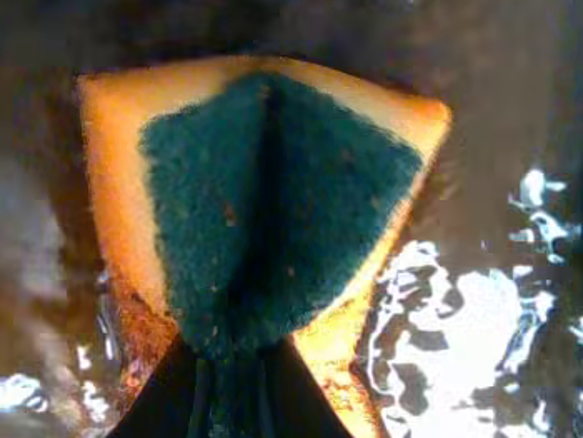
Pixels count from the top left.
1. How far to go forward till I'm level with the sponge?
0.005 meters forward.
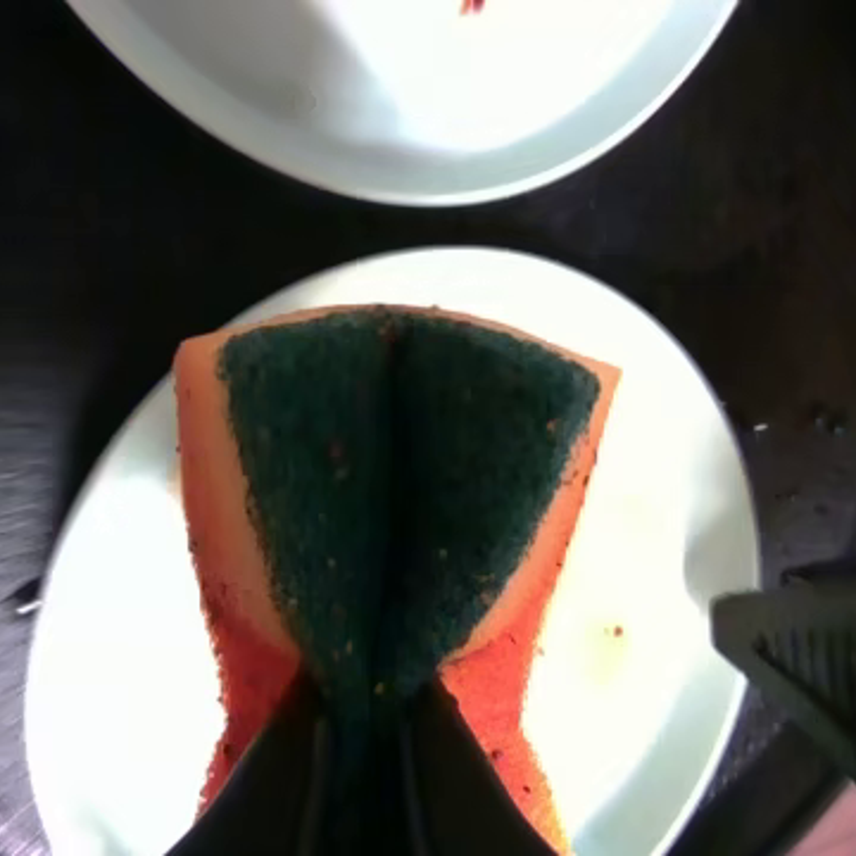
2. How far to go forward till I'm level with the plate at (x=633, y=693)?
0.098 meters forward.
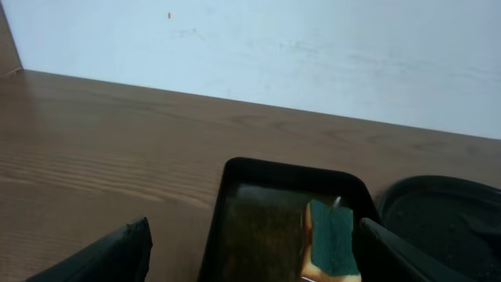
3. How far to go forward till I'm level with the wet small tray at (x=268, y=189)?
0.219 meters forward.
